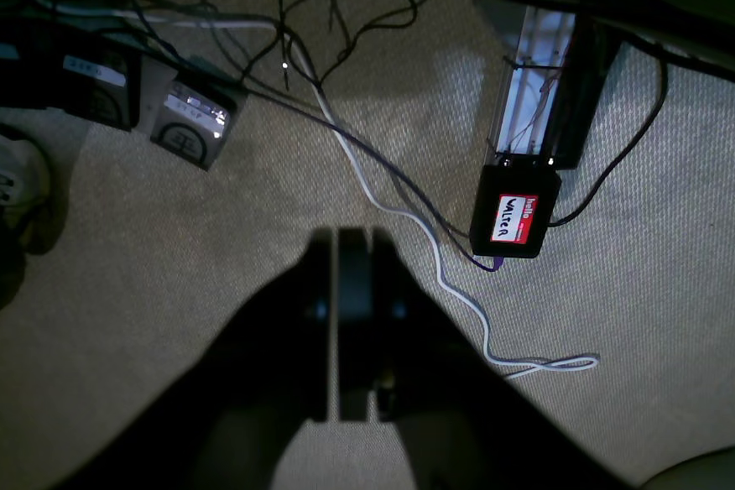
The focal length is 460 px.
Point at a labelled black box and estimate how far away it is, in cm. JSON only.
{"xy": [514, 217], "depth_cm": 63.0}
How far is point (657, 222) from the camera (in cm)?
73.2
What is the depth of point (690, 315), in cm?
83.0
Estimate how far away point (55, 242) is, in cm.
83.7
